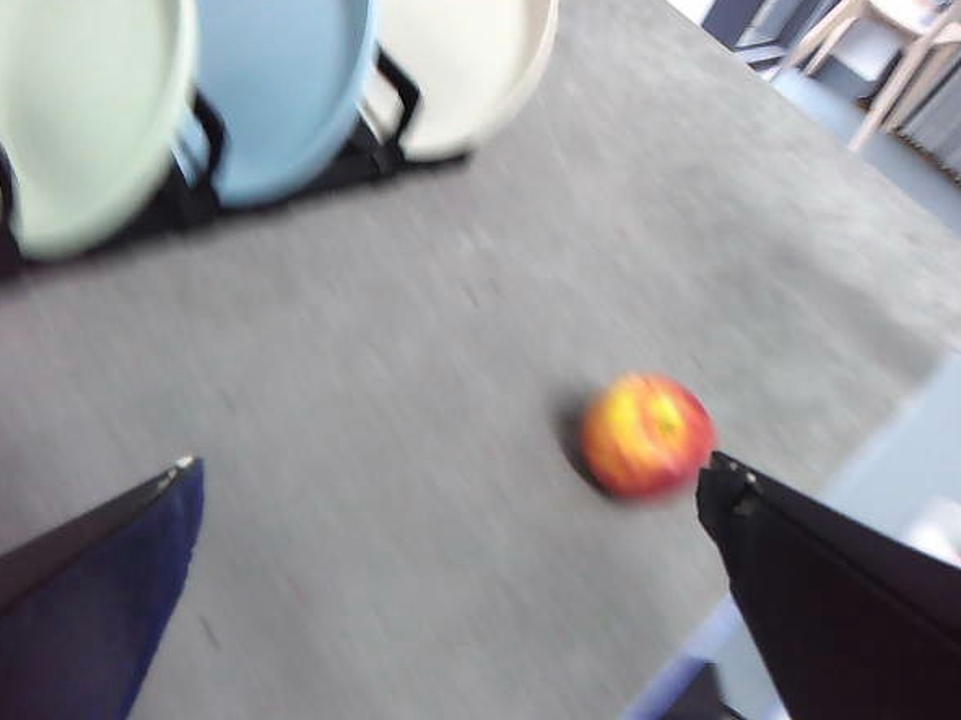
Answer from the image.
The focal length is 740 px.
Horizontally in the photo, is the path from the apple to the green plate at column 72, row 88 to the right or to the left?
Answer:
Left
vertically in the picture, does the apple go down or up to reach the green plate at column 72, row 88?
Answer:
Up
